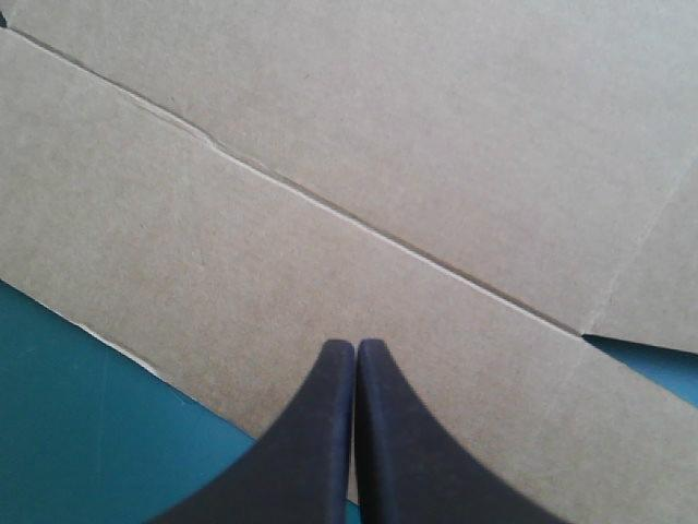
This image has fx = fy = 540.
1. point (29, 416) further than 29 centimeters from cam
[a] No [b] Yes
[a]
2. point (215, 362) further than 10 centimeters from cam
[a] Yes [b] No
[a]
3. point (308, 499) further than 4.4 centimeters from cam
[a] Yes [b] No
[a]
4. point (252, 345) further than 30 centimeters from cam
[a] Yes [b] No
[b]
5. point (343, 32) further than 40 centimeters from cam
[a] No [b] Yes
[a]
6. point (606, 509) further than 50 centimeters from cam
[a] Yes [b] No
[b]
